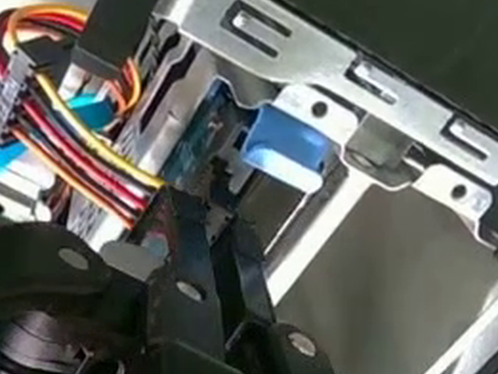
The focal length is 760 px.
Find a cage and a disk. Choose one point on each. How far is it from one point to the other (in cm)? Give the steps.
Cage: at (397, 102), depth ≈ 13.5 cm
Disk: at (285, 149), depth ≈ 15.0 cm
Difference across the image ≈ 1.9 cm
Depth difference = 15.0 − 13.5 = 1.5 cm
Total distance = √(difference across the image² + depth difference²) = √(1.9² + 1.5²) = 2.4 cm
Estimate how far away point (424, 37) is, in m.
0.12
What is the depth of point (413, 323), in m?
0.22
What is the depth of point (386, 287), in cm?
24.1
